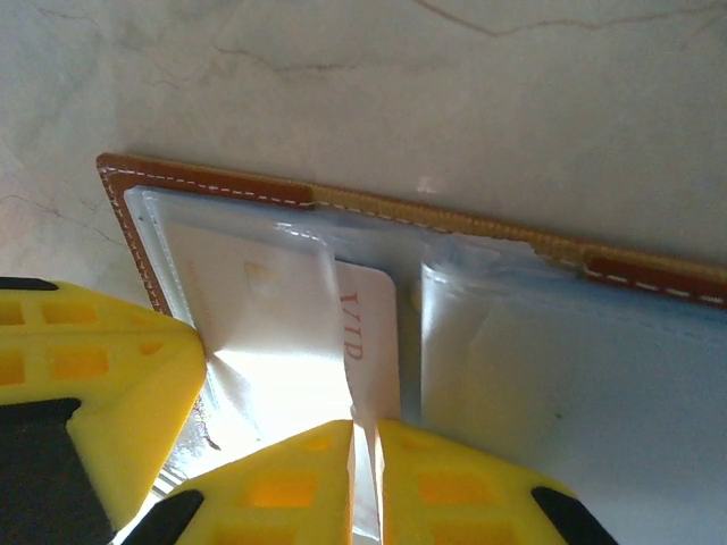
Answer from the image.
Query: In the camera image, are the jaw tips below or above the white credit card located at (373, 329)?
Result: Below.
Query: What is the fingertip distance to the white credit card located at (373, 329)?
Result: 3 centimetres.
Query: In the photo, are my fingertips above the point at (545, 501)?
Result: Yes.
